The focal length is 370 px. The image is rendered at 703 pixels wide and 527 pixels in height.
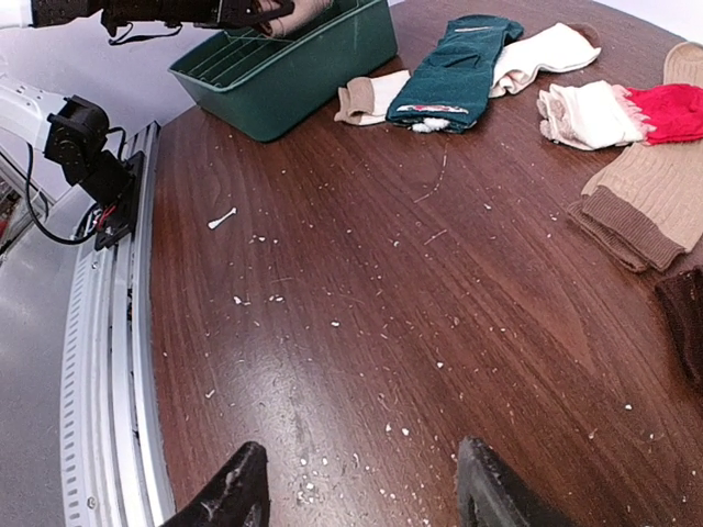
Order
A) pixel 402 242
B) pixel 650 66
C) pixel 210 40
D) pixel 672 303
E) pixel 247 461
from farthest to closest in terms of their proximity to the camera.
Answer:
pixel 210 40 > pixel 650 66 > pixel 402 242 > pixel 672 303 > pixel 247 461

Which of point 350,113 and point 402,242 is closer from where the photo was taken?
point 402,242

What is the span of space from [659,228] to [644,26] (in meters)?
0.38

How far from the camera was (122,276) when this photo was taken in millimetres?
347

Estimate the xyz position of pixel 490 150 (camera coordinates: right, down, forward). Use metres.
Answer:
(0.108, -0.088, 0.279)

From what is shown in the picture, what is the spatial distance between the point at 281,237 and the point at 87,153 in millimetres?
291

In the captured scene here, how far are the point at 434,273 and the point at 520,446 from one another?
4.63 inches

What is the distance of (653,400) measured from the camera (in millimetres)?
144

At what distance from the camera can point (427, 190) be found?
0.28 metres

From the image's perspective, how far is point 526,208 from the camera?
238 mm

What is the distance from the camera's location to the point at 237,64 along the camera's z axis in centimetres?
45.5

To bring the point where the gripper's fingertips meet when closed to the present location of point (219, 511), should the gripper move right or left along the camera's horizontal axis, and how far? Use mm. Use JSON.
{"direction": "left", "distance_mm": 29}

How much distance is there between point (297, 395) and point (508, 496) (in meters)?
0.17

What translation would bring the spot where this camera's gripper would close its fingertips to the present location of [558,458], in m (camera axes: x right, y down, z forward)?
(0.099, 0.044, 0.057)

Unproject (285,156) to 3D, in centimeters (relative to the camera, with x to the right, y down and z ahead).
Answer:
(-7.2, -10.5, 36.2)

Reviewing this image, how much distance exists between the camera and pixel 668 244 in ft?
0.57

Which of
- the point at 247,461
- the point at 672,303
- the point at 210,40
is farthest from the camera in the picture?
the point at 210,40

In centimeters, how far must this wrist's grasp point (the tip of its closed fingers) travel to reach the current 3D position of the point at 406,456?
10.0

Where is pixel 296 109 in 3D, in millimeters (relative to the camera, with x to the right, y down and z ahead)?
(-64, -161, 371)

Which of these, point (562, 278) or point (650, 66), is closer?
point (562, 278)

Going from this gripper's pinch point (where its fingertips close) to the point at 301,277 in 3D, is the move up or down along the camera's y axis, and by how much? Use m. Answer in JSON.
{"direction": "up", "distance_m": 0.043}

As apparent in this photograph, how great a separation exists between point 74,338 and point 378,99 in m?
0.41

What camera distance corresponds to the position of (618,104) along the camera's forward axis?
240 millimetres

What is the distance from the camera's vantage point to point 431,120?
302mm

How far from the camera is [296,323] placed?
0.806 ft

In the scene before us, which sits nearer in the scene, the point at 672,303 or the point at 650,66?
the point at 672,303

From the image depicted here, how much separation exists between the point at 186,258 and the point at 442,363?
0.819 feet
